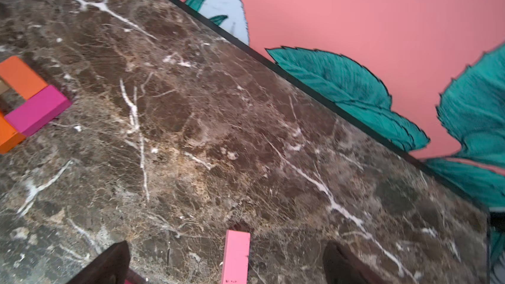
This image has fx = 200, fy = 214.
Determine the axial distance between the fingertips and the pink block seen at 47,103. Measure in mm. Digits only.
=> 177
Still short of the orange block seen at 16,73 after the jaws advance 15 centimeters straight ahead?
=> Yes
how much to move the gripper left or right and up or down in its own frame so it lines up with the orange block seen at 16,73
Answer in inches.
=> 10.5 to the left, 1.7 up
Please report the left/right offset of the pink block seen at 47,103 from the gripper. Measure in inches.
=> 8.8 to the left
